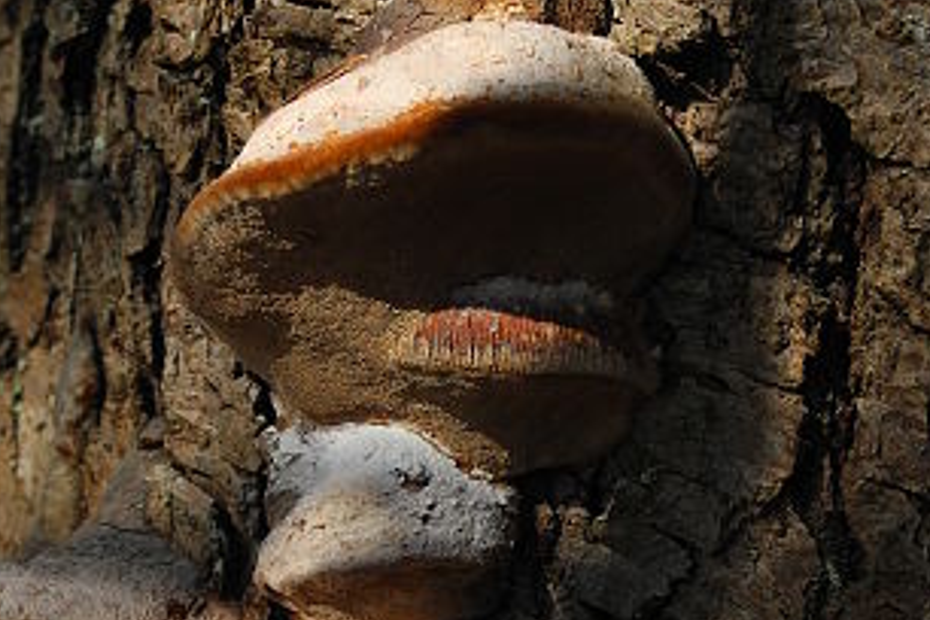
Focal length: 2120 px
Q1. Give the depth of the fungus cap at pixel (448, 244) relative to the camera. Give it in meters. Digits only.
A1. 0.423

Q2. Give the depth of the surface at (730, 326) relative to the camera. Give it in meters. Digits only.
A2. 0.439

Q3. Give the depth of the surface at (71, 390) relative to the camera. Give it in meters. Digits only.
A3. 0.534

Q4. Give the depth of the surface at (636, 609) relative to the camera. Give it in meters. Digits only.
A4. 0.455

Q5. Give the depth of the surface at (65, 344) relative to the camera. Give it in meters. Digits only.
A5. 0.537

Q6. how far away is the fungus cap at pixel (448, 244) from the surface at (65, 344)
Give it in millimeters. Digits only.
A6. 152

